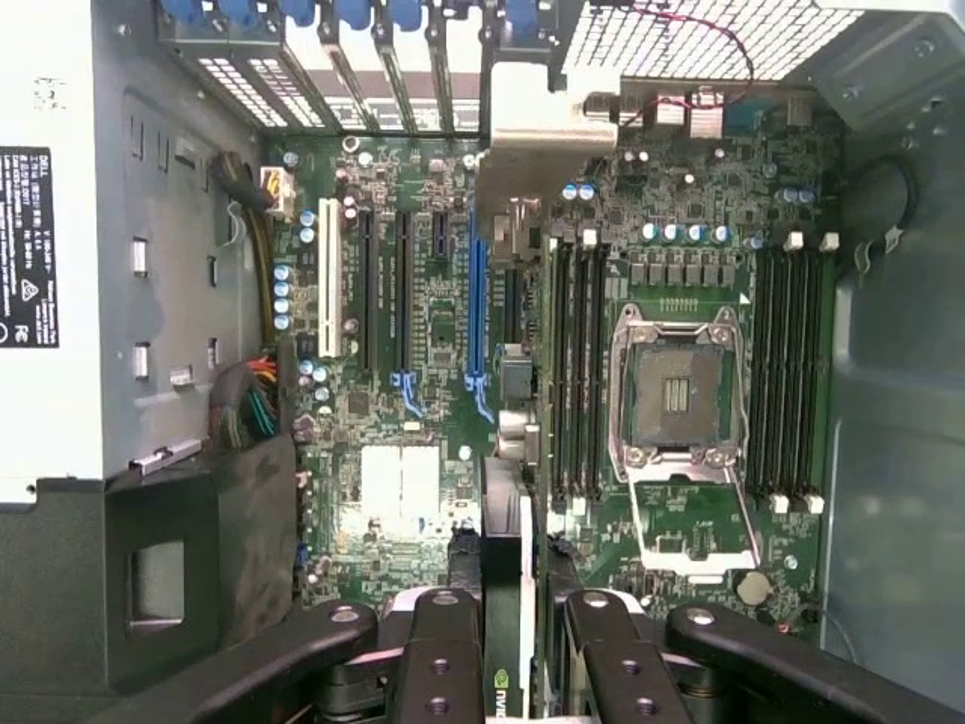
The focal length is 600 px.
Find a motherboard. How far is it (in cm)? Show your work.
Pixel: (655, 343)
Edge pixels: (296, 347), (826, 367)
Size in pixels = sqrt((826 - 296)**2 + (367 - 347)**2) = 530 px
Real size ~ 30.5 cm
Depth = focal length * real size / size in pixels = 600 * 30.5 / 530 = 34.5 cm
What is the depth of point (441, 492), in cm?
34.4
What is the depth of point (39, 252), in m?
0.191
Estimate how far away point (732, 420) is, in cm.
34.3
